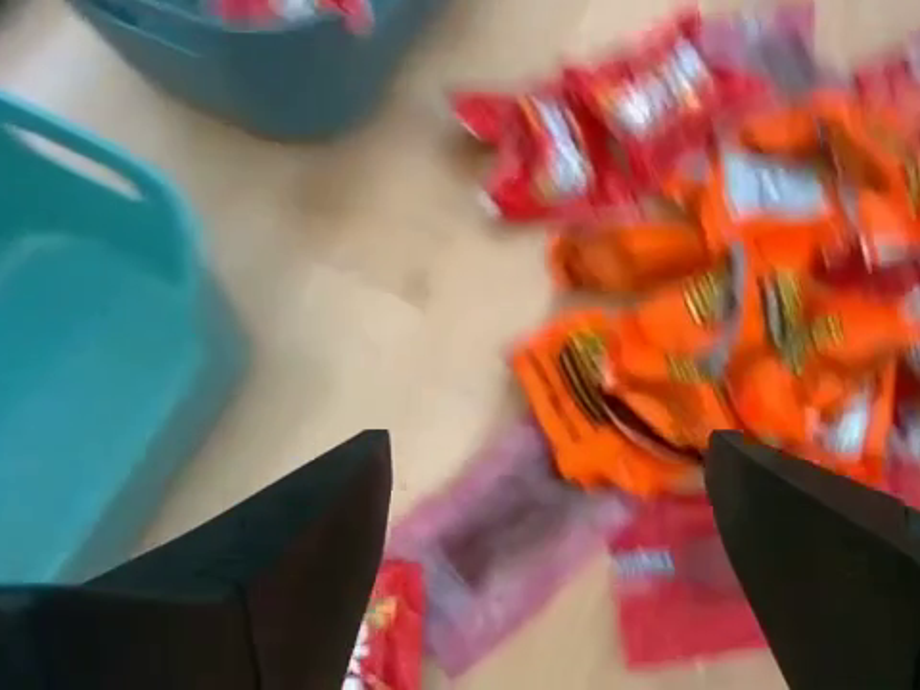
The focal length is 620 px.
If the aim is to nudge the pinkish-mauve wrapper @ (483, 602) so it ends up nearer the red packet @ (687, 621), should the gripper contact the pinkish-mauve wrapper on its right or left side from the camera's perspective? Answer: Left.
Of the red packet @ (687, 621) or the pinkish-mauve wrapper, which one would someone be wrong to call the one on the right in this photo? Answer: The pinkish-mauve wrapper.
